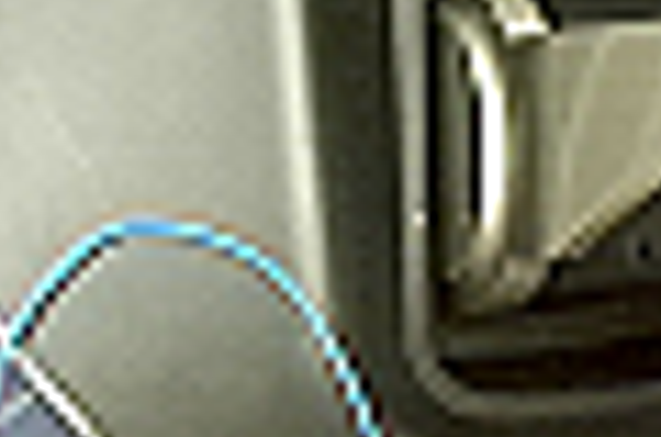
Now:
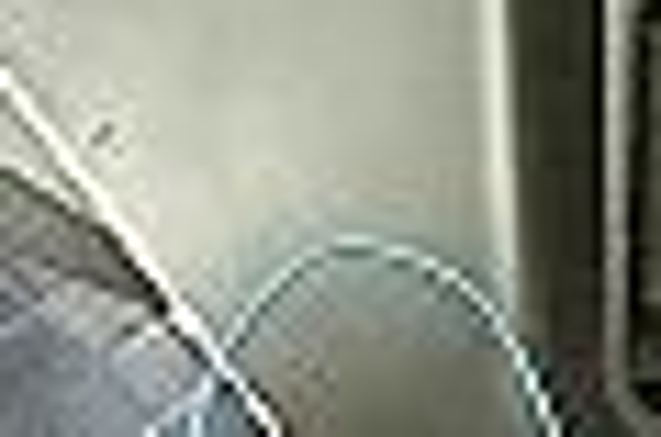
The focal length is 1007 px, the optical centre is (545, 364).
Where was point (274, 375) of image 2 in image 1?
[64, 353]
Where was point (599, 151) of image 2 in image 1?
[392, 130]
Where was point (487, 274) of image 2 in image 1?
[287, 251]
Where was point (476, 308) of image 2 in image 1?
[276, 285]
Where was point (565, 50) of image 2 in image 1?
[356, 31]
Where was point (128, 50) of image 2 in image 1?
out of view
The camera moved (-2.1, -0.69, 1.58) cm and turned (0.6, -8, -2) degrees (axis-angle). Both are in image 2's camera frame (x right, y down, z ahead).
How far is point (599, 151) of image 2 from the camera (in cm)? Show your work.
Same point in image 1: (392, 130)
Lens distortion: small
With the camera's turn undone = (392, 130) rotated by (-0.6, 8, 2) degrees = (542, 141)
Parallax in x = 542 - 599 = -57 px
Pixels from centre = 542 - 545 = -3 px
Depth = (focal length * move right - pixels from centre * move ahead) / parallax = (1007 * (-2.1) - (-3) * 1.58) / (-57) = (-2114.7 - (-4.74)) / (-57) = -2109.96 / (-57) = 37.0 cm
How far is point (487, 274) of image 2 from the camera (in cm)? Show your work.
Same point in image 1: (287, 251)
Lens distortion: small
With the camera's turn undone = (287, 251) rotated by (-0.6, 8, 2) degrees = (437, 258)
Parallax in x = 437 - 487 = -50 px
Pixels from centre = 437 - 545 = -108 px
Depth = (focal length * move right - pixels from centre * move ahead) / parallax = (1007 * (-2.1) - (-108) * 1.58) / (-50) = (-2114.7 - (-170.64)) / (-50) = -1944.06 / (-50) = 38.9 cm
